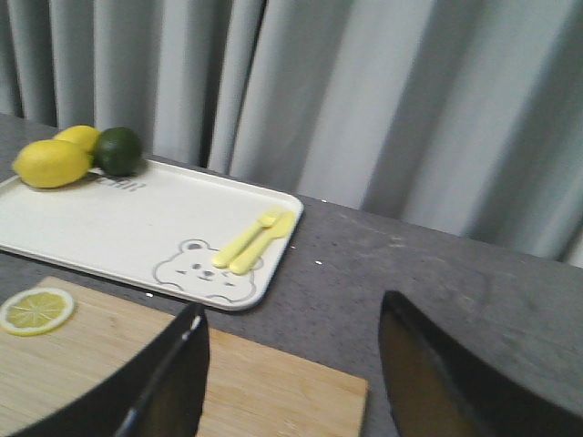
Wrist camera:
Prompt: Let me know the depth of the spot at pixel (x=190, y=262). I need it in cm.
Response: ~51.2cm

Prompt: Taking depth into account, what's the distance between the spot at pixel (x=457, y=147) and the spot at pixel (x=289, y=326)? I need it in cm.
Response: ~37.0cm

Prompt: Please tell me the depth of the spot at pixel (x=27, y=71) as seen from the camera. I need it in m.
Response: ~0.767m

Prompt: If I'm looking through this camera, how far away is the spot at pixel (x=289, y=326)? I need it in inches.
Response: ~17.9in

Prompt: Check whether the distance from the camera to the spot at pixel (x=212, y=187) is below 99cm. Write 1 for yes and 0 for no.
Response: 1

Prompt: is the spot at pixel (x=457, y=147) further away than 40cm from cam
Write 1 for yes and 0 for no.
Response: 1

